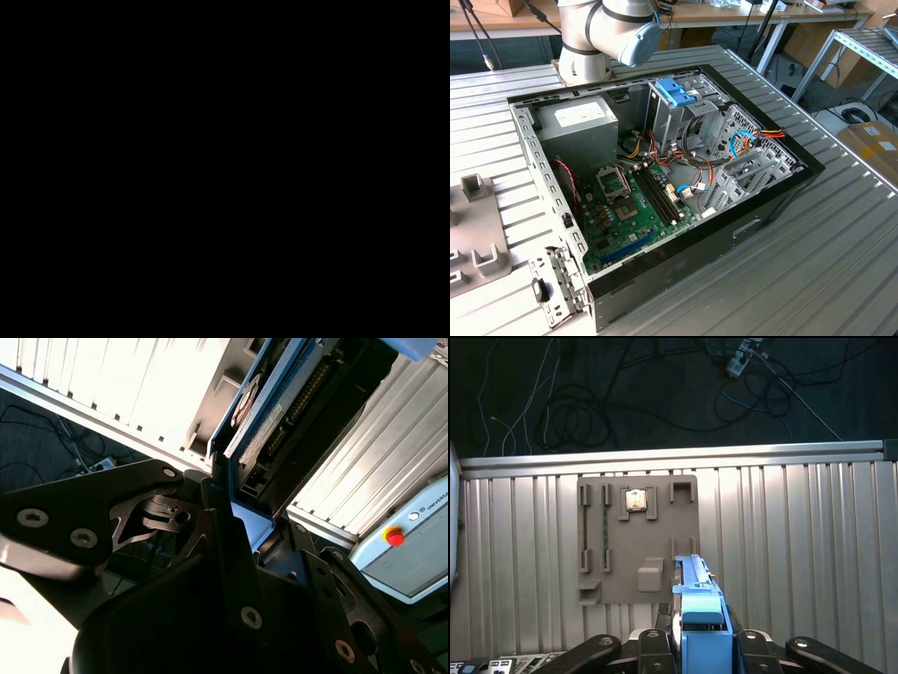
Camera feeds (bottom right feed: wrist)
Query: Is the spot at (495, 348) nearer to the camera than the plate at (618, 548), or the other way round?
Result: The plate at (618, 548) is closer.
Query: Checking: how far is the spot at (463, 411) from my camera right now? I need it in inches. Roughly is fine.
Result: 54in or so.
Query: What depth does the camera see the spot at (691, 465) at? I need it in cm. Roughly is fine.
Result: Close to 49cm.
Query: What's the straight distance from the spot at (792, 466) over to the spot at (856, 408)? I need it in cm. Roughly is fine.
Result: They're about 120cm apart.
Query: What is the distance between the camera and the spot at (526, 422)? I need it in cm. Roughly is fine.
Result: 136cm, roughly.
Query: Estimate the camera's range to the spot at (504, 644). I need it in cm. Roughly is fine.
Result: It's roughly 47cm from the lens.
